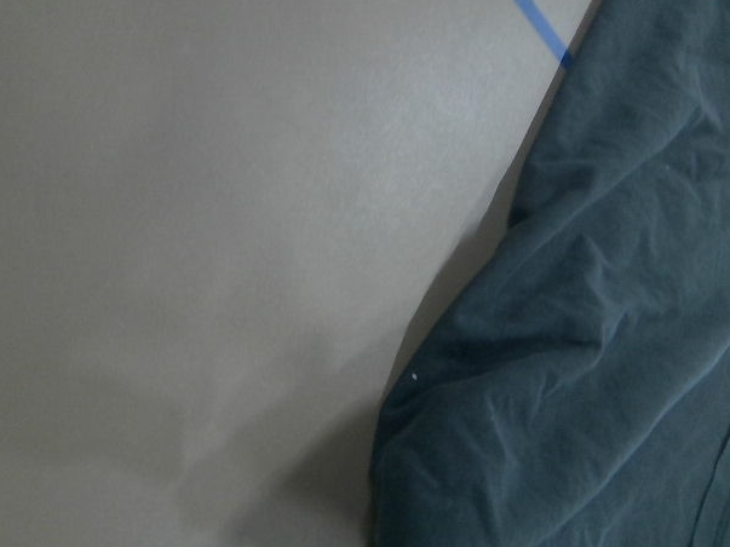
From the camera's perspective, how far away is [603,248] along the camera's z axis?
11.52 inches

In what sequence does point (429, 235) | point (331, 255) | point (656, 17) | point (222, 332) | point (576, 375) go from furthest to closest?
1. point (656, 17)
2. point (576, 375)
3. point (429, 235)
4. point (331, 255)
5. point (222, 332)

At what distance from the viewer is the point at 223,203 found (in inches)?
7.29

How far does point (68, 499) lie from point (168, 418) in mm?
35

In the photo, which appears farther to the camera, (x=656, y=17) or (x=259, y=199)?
(x=656, y=17)

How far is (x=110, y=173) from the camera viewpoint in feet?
0.549

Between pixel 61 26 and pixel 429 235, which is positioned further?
pixel 429 235

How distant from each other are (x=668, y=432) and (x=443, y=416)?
18.4cm

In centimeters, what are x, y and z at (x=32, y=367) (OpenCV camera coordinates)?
(-9.3, 2.6, 15.7)

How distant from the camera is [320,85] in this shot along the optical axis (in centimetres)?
20.5

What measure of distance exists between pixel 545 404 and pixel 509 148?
120 mm

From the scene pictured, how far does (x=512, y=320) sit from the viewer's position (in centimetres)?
25.5

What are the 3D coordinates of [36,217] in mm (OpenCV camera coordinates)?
(-91, -16, 157)

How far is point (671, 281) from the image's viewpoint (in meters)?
0.329

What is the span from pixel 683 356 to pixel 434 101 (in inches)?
8.89

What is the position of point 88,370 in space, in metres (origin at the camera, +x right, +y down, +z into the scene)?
(-0.081, 0.028, 0.164)

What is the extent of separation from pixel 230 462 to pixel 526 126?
0.194 metres

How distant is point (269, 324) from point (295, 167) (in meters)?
0.056

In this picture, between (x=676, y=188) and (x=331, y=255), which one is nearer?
(x=331, y=255)

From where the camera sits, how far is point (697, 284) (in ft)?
1.131

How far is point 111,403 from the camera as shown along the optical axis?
6.61 inches

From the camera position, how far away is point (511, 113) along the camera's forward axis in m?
0.257

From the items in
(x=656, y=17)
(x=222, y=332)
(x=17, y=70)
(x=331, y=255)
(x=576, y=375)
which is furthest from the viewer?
(x=656, y=17)
